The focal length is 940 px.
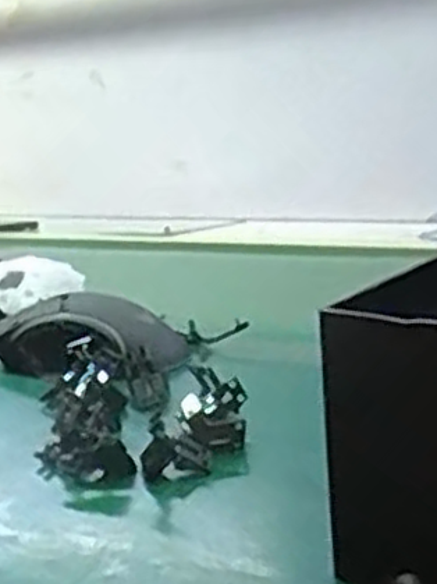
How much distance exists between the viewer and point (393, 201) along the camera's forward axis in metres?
1.197

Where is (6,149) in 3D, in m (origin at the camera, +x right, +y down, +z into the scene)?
(-0.326, -0.218, 1.430)

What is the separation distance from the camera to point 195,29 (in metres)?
1.373

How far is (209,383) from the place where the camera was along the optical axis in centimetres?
42.8

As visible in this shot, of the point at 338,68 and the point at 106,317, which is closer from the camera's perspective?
the point at 106,317

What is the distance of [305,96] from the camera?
4.289 ft

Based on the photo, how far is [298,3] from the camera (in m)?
1.305

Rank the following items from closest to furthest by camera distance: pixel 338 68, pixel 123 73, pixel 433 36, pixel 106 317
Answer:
pixel 106 317, pixel 433 36, pixel 338 68, pixel 123 73

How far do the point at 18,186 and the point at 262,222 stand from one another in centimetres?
40.8

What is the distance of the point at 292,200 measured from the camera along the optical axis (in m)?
1.288

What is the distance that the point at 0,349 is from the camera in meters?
0.531

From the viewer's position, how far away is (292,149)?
130.6 centimetres

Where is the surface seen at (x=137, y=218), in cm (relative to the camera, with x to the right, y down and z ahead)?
(-11.9, -10.7, 135.6)

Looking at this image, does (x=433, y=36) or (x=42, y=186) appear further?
(x=42, y=186)

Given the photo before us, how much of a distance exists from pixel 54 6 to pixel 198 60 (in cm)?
25.8

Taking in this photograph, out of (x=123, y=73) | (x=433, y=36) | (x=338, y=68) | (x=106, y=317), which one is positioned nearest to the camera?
(x=106, y=317)

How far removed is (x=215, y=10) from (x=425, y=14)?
342mm

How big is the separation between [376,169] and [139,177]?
1.154 feet

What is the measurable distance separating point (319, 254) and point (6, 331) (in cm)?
46.4

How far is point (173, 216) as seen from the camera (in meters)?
1.340

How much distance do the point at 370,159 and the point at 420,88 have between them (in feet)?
0.386

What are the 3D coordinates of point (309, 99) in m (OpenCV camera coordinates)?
(0.124, -0.263, 1.301)
